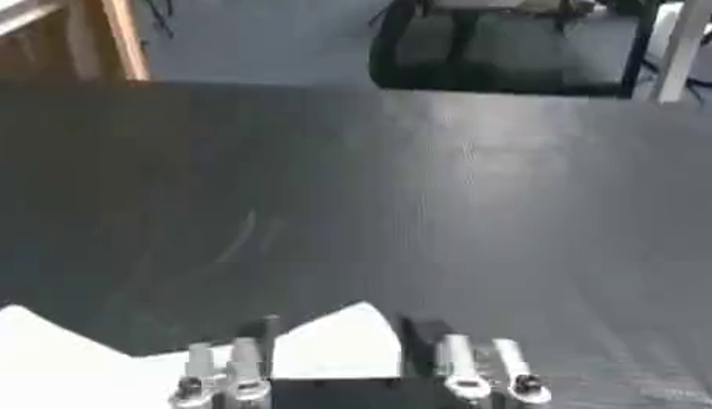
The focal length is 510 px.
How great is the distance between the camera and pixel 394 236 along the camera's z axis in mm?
294

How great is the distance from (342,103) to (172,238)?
0.664ft

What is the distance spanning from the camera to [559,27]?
10.252ft

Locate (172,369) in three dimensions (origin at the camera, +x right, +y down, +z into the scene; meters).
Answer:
(-0.081, 0.073, 0.218)

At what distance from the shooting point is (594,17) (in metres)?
3.27

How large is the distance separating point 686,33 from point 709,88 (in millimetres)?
1118

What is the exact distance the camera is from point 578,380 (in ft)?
0.72

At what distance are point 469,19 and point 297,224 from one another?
3.603 feet

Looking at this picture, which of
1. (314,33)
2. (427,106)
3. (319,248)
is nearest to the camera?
(319,248)

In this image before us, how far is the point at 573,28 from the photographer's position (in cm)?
312.2

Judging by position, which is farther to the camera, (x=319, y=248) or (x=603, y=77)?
(x=603, y=77)

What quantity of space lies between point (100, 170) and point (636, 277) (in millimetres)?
342

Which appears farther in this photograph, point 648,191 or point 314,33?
point 314,33

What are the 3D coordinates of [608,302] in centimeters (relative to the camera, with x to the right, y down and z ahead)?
(12.2, 4.7, 25.5)

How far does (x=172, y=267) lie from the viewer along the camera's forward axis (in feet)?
0.89

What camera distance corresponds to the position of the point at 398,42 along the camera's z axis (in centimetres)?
144.3

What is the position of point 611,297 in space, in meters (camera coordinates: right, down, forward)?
(0.124, 0.045, 0.257)

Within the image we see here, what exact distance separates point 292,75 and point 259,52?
1.412ft

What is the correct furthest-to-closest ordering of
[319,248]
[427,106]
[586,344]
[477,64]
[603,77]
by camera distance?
[603,77] → [477,64] → [427,106] → [319,248] → [586,344]

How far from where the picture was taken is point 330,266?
0.899ft

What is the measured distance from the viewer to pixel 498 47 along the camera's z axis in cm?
140.8

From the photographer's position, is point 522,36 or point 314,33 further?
point 314,33
